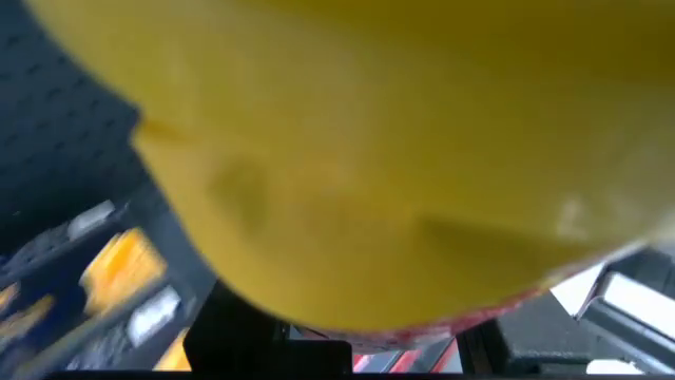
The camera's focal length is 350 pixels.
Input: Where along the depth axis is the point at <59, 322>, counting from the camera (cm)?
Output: 34.6
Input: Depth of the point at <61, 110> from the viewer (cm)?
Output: 31.9
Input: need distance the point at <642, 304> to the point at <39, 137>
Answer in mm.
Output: 735
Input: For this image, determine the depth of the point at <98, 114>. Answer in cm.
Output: 34.2
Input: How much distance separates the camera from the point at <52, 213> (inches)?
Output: 14.5
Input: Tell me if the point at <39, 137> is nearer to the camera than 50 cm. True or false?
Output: true
